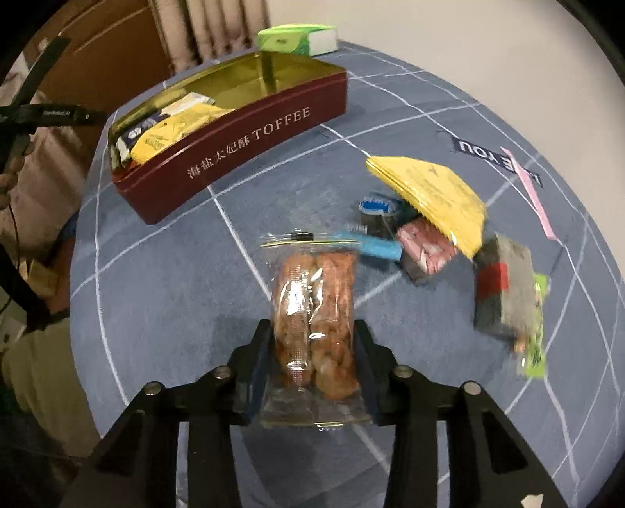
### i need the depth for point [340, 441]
About 10.0 centimetres.

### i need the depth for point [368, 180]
About 17.4 centimetres.

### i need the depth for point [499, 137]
About 21.3 centimetres.

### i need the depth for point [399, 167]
About 11.9 centimetres.

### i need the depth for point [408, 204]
About 13.3 centimetres.

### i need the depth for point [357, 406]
About 9.0 centimetres.

